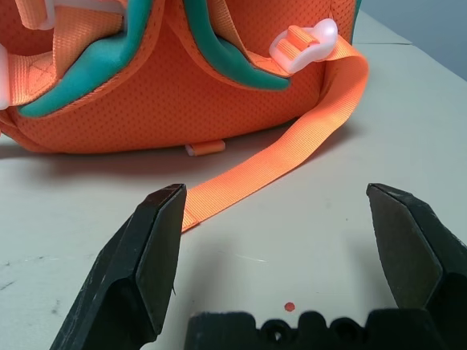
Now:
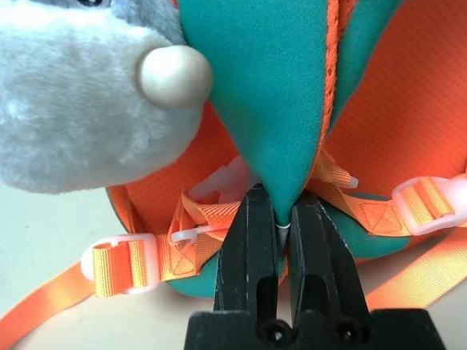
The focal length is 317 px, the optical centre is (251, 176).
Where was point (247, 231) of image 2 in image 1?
on the gripper
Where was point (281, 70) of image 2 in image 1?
out of view
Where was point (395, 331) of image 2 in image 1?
on the gripper
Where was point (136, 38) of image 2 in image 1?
out of view
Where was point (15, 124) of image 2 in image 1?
out of view
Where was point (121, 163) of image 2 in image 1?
out of view
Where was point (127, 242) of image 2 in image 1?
out of view
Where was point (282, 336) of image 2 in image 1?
on the gripper
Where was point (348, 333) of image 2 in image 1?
on the gripper
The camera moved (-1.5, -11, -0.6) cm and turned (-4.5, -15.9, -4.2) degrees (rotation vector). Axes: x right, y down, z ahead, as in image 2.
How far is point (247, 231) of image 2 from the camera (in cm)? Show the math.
In image 1: it moves with the camera, so can't triangulate
Depth by eye ≈ 9.3 cm
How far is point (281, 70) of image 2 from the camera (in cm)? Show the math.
In image 1: out of view, so can't triangulate
Depth by eye ≈ 8.9 cm
